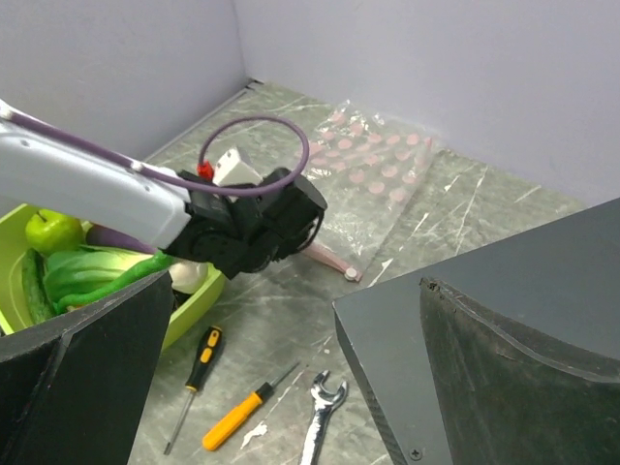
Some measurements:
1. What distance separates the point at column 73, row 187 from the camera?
0.322 m
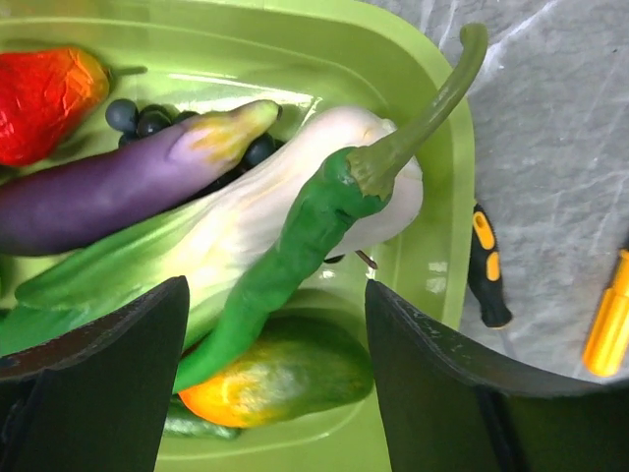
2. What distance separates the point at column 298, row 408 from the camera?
0.242 m
